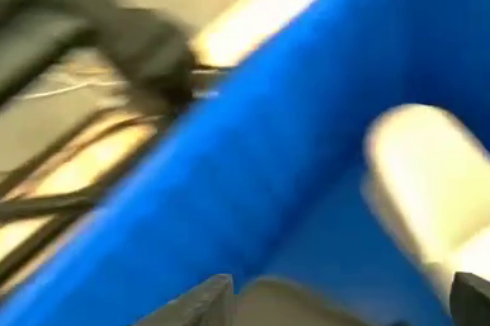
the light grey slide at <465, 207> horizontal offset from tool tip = 110 mm to the right.
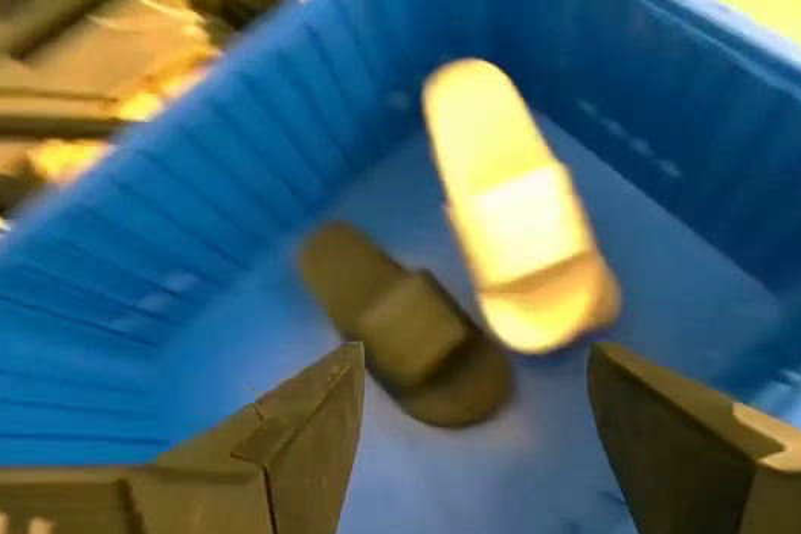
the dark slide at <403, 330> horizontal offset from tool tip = 29 mm to the left.
